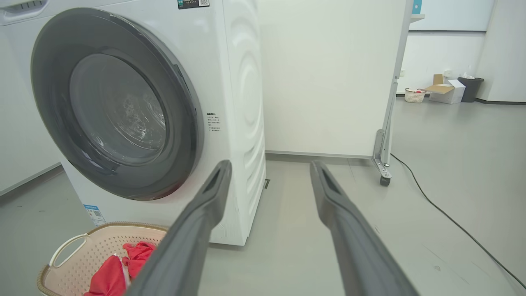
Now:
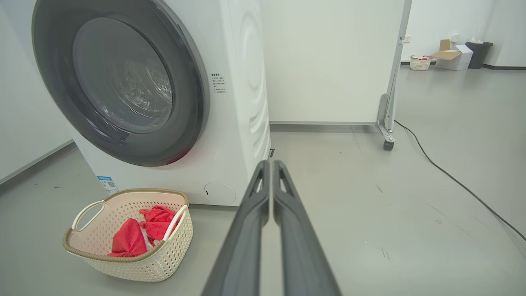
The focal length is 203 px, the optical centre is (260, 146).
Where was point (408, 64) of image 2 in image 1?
[403, 96]
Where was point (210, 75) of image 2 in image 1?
[205, 114]
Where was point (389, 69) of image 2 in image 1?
[384, 106]
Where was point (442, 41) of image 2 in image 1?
[435, 75]
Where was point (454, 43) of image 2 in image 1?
[446, 78]
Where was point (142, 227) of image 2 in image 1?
[124, 265]
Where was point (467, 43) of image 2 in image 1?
[459, 78]
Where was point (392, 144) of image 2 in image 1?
[388, 179]
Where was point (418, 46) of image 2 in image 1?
[413, 80]
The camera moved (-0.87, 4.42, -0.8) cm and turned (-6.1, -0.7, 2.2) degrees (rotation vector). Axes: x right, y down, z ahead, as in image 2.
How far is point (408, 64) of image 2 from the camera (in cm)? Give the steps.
Match in image 1: (403, 96)
Lens distortion: small
Corrected for the turn = (403, 96) rotated by (6.1, 0.7, -2.2) degrees = (409, 66)
Shift in y = 66 - 64 = 2 px, too small to triangulate
Depth by eye ≈ 267.8 cm
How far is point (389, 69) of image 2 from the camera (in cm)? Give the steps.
Match in image 1: (384, 106)
Lens distortion: small
Corrected for the turn = (384, 106) rotated by (6.1, 0.7, -2.2) degrees = (389, 78)
Shift in y = 78 - 69 = 9 px, too small to triangulate
Depth by eye ≈ 95.5 cm
